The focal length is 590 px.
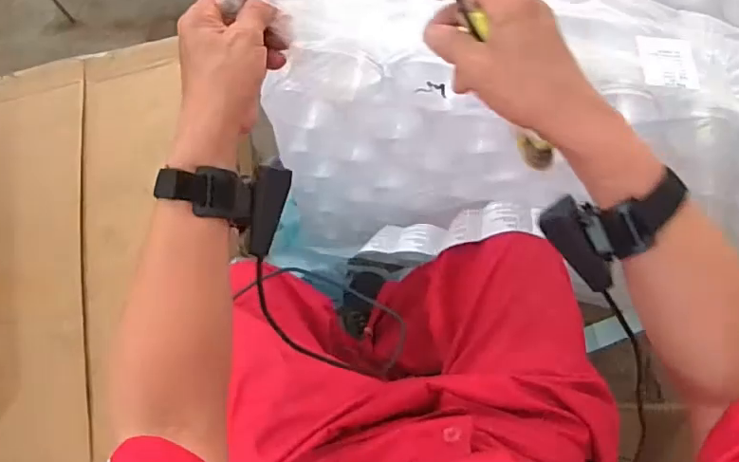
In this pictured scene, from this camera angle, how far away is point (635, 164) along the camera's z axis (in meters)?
0.345

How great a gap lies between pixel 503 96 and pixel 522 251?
0.314 m

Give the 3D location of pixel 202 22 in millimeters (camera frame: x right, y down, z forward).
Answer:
(-126, -159, 412)

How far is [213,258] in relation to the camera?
39.5 centimetres

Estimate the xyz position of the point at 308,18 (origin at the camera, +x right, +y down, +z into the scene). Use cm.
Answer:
(-5.0, -17.6, 46.1)

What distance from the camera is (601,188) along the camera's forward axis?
14.04 inches

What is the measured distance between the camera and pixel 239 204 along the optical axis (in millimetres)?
426

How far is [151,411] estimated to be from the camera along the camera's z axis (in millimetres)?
353

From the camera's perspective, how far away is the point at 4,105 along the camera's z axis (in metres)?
0.845

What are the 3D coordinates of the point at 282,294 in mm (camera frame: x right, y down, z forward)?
(-107, 79, 714)

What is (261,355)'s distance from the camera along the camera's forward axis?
62.7cm

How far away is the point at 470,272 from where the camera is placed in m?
0.711

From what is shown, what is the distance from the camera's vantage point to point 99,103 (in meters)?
0.871

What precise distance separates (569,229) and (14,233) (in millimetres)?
804
